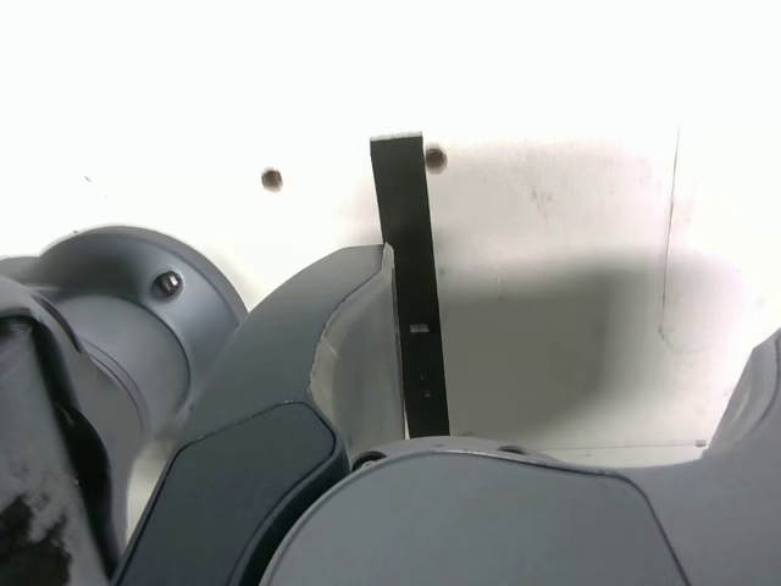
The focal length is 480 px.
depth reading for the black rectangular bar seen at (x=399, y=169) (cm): 18.2
